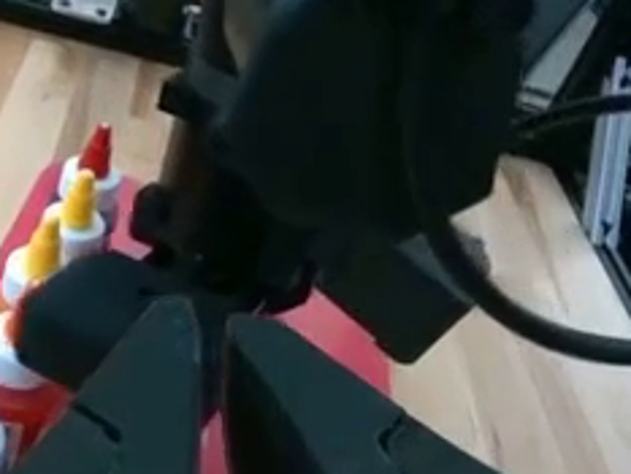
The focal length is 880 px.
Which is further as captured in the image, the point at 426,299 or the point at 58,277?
the point at 426,299

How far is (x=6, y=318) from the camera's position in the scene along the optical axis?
0.30 metres

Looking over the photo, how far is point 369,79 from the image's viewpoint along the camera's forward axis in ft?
0.62

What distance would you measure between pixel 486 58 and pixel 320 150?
0.128 ft

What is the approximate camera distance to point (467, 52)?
0.19 m

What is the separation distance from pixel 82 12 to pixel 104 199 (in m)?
0.34

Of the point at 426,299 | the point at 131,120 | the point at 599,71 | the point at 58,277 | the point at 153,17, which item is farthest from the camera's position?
the point at 599,71

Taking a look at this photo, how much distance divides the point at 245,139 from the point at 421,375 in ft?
1.16

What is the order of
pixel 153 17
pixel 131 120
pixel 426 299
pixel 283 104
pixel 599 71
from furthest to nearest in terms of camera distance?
pixel 599 71 > pixel 153 17 > pixel 131 120 > pixel 426 299 > pixel 283 104

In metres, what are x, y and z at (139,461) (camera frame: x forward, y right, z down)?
(0.065, -0.013, 0.017)

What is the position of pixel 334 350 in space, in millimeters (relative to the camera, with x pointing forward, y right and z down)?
(508, 8, 63)

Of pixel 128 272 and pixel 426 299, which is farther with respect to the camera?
pixel 426 299

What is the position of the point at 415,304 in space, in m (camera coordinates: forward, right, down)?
(0.295, 0.030, 0.021)

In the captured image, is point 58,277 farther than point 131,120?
No

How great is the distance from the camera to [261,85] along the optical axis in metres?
0.18

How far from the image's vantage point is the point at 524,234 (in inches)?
27.29

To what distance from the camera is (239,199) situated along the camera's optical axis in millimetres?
273

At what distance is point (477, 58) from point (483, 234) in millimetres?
489

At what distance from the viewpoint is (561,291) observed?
0.65 meters

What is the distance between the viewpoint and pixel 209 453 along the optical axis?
0.10 meters

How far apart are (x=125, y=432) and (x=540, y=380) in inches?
20.28

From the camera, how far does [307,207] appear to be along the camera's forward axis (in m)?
0.20
